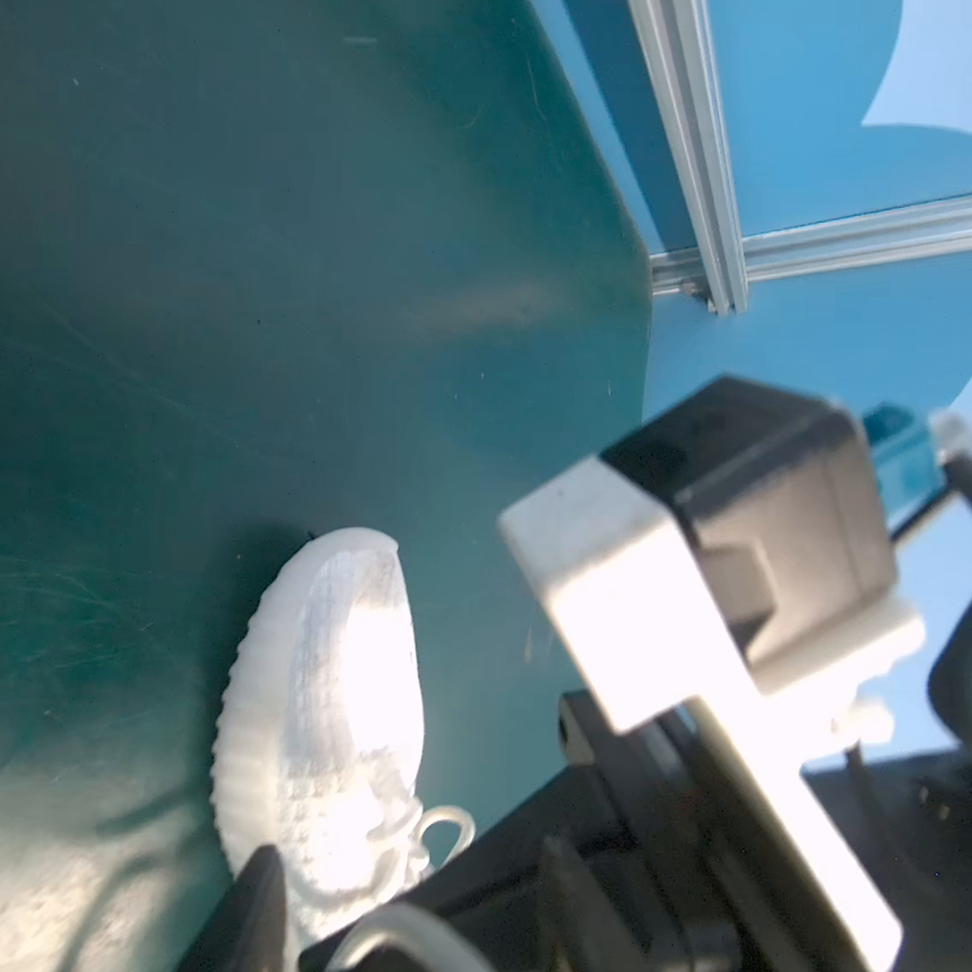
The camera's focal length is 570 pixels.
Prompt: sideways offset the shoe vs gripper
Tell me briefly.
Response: It's 27 millimeters to the left.

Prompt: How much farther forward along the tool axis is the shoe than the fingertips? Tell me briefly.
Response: 64 millimeters from the fingertips.

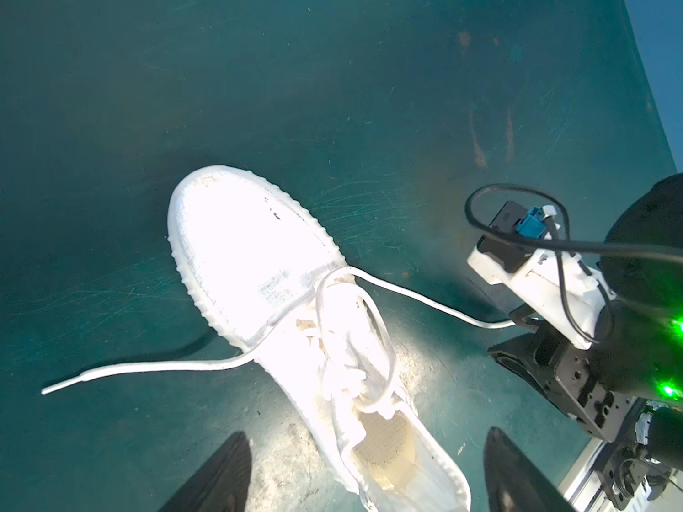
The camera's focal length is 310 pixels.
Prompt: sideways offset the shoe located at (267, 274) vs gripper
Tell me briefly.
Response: It's 59 millimeters to the left.

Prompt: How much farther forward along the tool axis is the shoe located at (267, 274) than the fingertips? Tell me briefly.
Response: 103 millimeters from the fingertips.

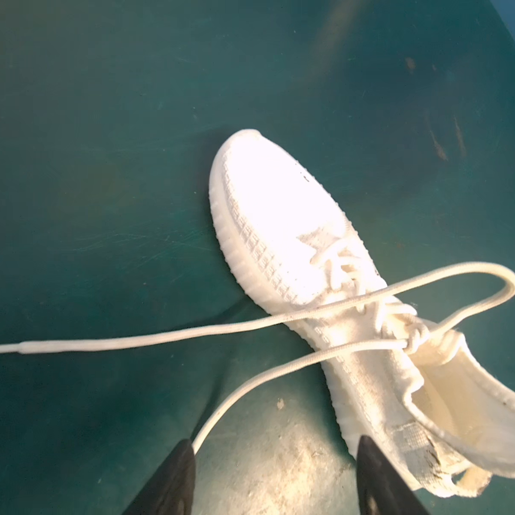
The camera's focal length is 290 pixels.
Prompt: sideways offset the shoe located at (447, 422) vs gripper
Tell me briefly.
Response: It's 90 millimeters to the right.

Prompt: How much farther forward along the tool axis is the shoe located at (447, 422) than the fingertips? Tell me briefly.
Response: 39 millimeters from the fingertips.

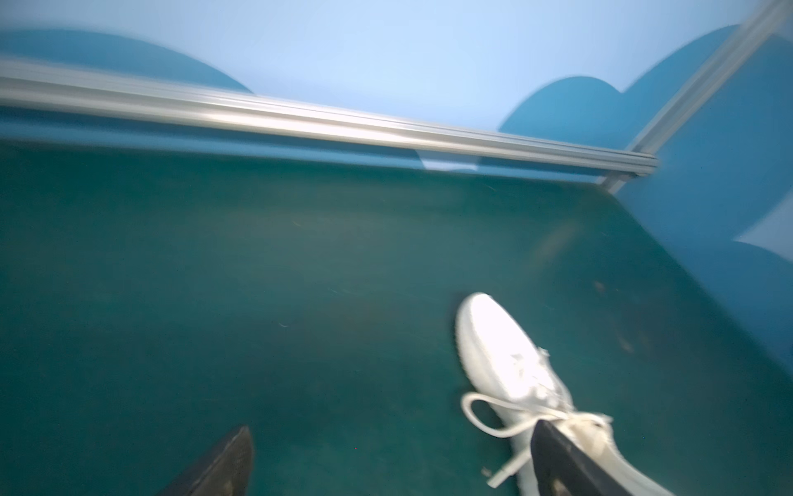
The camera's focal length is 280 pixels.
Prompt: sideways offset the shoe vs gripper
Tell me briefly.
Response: It's 125 millimeters to the right.

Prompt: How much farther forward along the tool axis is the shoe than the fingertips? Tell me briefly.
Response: 133 millimeters from the fingertips.

